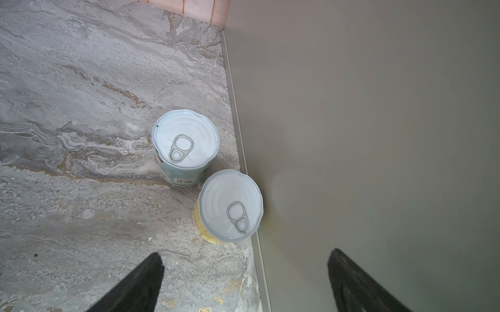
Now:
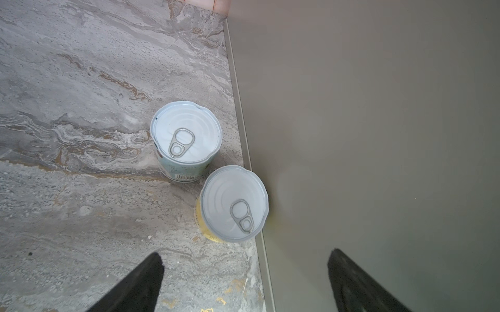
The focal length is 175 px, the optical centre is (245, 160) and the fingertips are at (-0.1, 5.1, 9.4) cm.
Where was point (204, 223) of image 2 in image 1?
[202, 224]
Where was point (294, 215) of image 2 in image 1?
[287, 216]
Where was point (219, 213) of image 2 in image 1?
[216, 214]
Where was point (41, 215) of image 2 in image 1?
[46, 218]
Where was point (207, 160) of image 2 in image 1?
[205, 165]
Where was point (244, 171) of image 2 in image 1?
[240, 175]
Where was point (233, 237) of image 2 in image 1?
[229, 237]
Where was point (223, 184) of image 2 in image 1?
[220, 187]
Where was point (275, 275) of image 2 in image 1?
[271, 275]
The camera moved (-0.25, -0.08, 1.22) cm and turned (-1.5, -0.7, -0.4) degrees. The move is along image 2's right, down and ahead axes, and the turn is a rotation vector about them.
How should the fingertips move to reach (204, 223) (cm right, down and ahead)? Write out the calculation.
In image 1: (202, 224)
Lens distortion: small
Corrected for the turn = (202, 224) rotated by (1.5, 0.7, 0.4) degrees = (204, 218)
Shift in y = 218 - 223 = -5 px, too small to triangulate
Depth ~ 17.1 cm
Right of the camera ~ -4.0 cm
Down from the camera ~ 5.7 cm
From the fingertips = (right, down, depth) - fingertips = (-4.0, 5.7, 17.1) - (-0.1, 5.1, 9.4) = (-3.9, 0.6, 7.7) cm
Between the fingers? no
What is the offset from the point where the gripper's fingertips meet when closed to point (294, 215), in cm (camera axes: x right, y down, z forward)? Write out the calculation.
In image 1: (287, 216)
Lens distortion: small
Corrected for the turn = (287, 216) rotated by (1.5, 0.7, 0.4) degrees = (289, 211)
Shift in x = 289 - 294 = -5 px, too small to triangulate
Depth ~ 17.4 cm
Right of the camera ~ 4.9 cm
Down from the camera ~ 5.1 cm
From the fingertips = (right, down, depth) - fingertips = (4.9, 5.1, 17.4) - (-0.1, 5.1, 9.4) = (5.0, 0.0, 8.0) cm
Between the fingers? no
